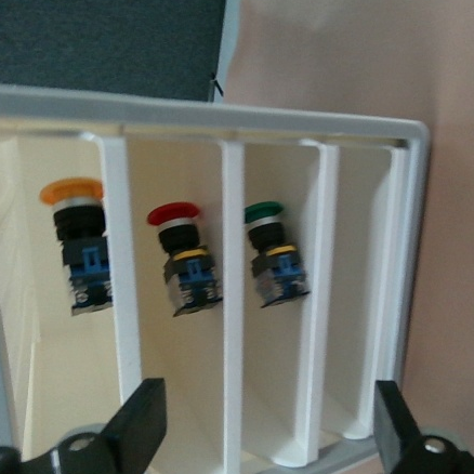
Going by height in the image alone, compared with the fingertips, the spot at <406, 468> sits lower.
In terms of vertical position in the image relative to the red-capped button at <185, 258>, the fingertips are further down.
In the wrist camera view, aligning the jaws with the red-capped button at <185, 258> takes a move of 6.6cm left and 4.6cm up.
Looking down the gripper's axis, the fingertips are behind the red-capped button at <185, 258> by 12.9cm.
